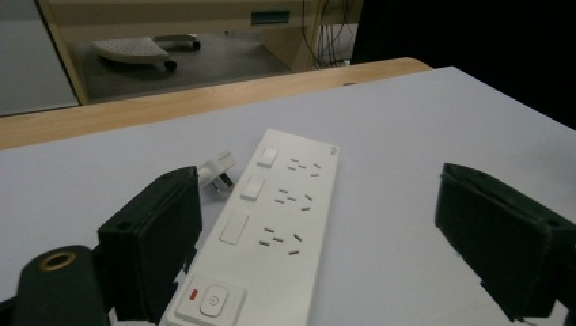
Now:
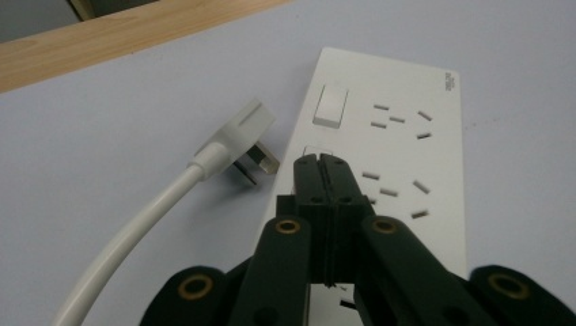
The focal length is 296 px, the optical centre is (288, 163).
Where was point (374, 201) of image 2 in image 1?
[283, 202]
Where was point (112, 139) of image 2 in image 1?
[136, 169]
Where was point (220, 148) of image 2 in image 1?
[207, 170]
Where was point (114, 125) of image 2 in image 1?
[138, 162]
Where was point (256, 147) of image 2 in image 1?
[224, 173]
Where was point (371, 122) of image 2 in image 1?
[288, 167]
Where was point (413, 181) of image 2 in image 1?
[305, 194]
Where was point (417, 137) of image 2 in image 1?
[311, 176]
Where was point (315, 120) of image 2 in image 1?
[258, 163]
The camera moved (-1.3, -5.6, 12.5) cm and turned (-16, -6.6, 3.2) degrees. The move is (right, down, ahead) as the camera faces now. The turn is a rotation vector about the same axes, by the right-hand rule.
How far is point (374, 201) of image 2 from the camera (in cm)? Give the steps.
Same point in image 1: (283, 202)
Lens distortion: small
Corrected for the turn = (283, 202) rotated by (16, 6.6, -3.2) degrees = (317, 118)
Shift in y = 118 - 201 = -83 px
Pixels from centre = 118 - 163 = -45 px
Depth = (focal length × move down - pixels from centre × move ahead) / shift = (296 × (-5.6) - (-45) × 12.5) / (-83) = (-1657.6 - (-562.5)) / (-83) = -1095.1 / (-83) = 13.2 cm
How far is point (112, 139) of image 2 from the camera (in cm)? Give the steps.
Same point in image 1: (136, 169)
Lens distortion: small
Corrected for the turn = (136, 169) rotated by (16, 6.6, -3.2) degrees = (172, 94)
Shift in x = 172 - 112 = 60 px
Pixels from centre = 172 - 288 = -116 px
Depth = (focal length × move right - pixels from centre × move ahead) / shift = (296 × (-1.3) - (-116) × 12.5) / 60 = (-384.8 - (-1450)) / 60 = 1065.2 / 60 = 17.8 cm
